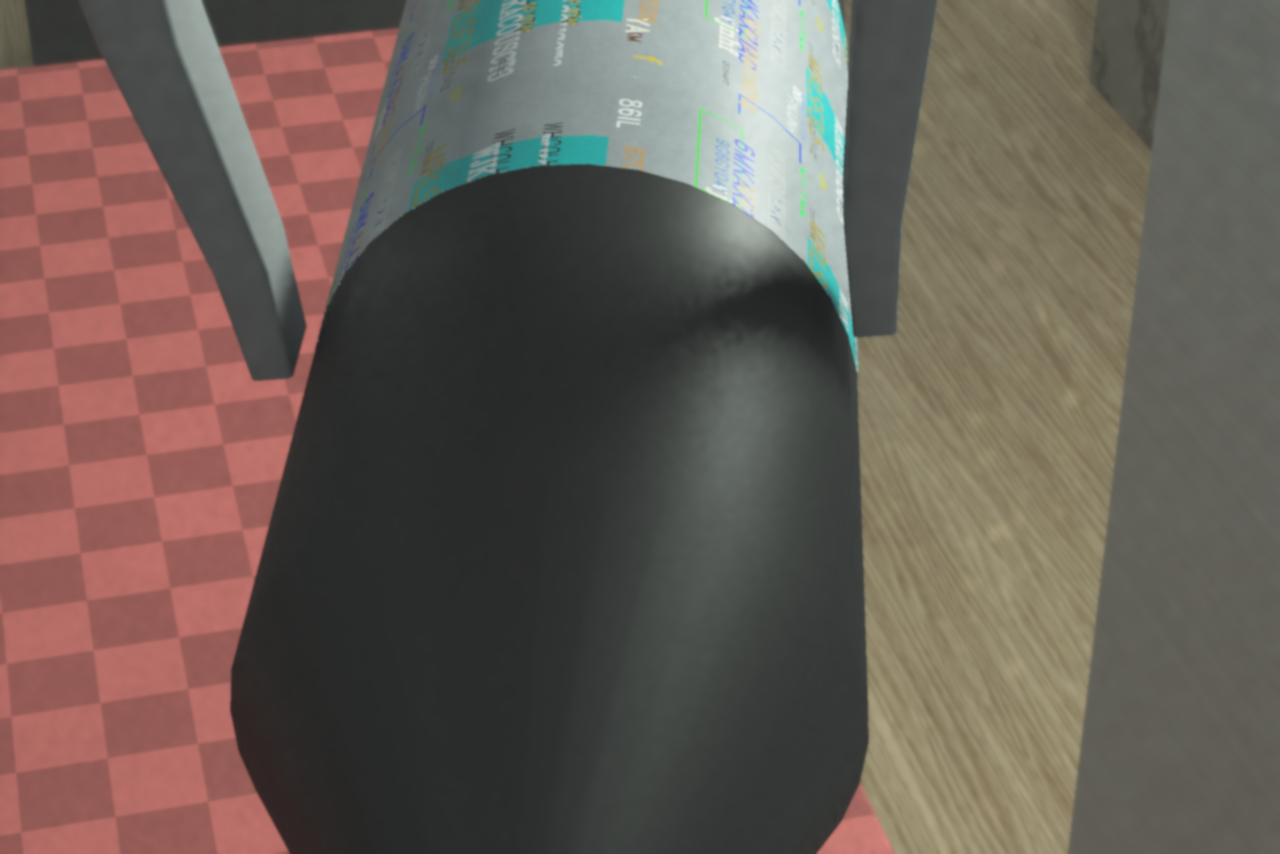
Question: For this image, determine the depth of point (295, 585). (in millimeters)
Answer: about 343 millimeters

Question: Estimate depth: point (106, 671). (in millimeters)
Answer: about 769 millimeters

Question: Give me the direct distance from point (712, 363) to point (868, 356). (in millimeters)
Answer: about 2030 millimeters

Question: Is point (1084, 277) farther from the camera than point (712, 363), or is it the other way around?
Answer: point (1084, 277)

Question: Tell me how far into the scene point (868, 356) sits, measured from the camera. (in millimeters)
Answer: about 2383 millimeters

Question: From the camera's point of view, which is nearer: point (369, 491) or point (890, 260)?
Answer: point (369, 491)

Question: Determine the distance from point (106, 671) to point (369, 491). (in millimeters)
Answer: about 449 millimeters

